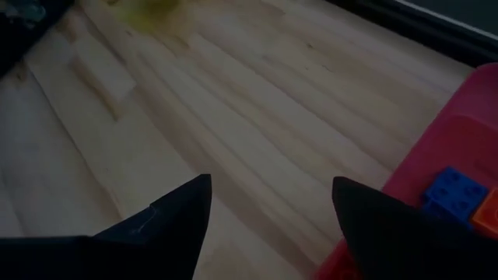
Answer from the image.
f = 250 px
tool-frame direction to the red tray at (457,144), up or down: down
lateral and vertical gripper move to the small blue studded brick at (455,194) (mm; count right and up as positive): +155, -57
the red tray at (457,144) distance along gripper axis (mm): 120
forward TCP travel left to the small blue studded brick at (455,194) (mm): 80
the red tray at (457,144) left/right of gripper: right
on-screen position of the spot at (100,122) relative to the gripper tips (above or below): above
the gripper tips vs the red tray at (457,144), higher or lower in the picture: lower
